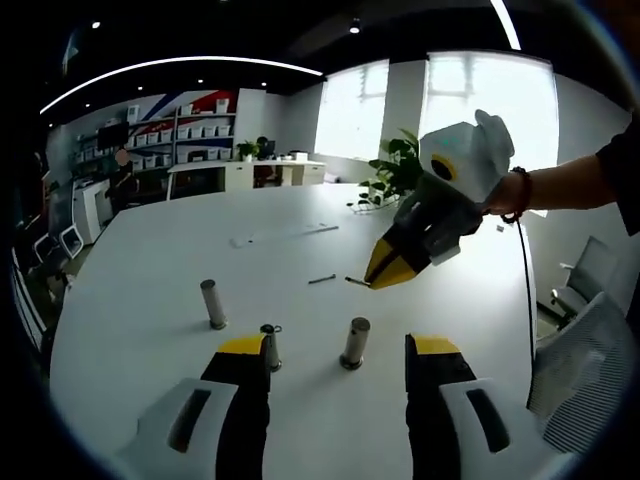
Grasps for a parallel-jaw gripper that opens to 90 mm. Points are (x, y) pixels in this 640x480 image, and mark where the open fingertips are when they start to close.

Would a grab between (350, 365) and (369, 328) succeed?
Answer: Yes

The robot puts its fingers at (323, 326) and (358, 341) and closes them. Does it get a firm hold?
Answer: No

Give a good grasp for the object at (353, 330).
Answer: [[336, 338], [375, 349]]

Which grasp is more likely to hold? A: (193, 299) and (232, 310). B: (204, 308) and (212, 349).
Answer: A

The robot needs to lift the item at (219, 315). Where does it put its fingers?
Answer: [[197, 308], [228, 300]]

